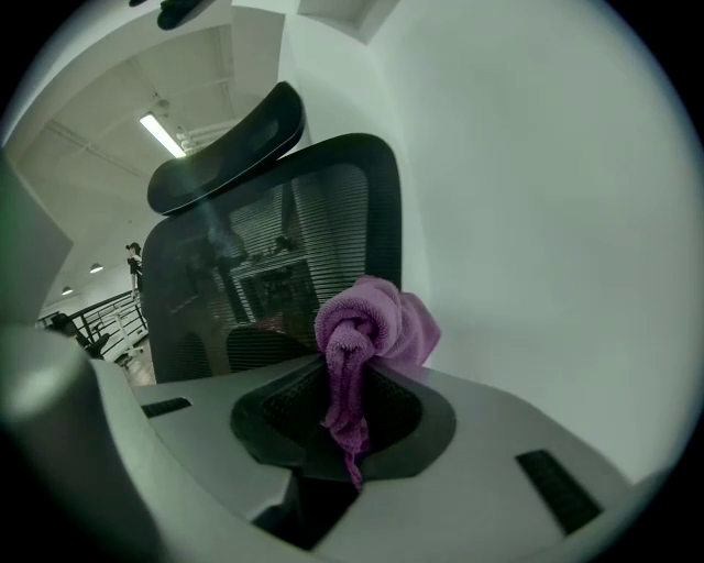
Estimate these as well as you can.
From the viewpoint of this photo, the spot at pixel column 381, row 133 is 25.5 cm away.
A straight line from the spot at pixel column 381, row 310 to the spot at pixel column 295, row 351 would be 12.2 cm long.
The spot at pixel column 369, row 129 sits 24.6 cm from the camera.
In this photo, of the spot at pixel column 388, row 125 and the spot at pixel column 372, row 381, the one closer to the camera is the spot at pixel column 372, row 381.
